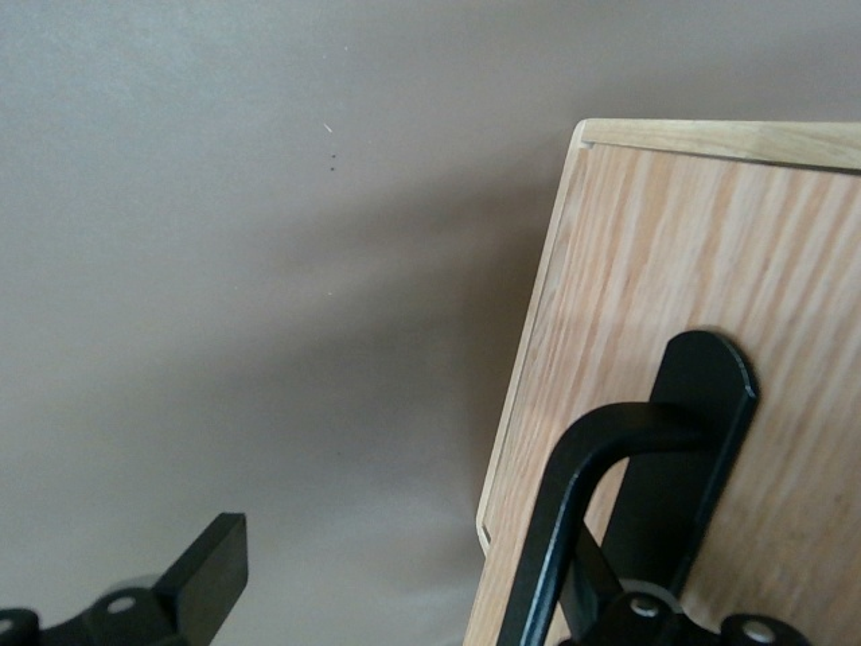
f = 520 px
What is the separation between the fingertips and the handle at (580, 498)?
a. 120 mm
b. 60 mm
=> b
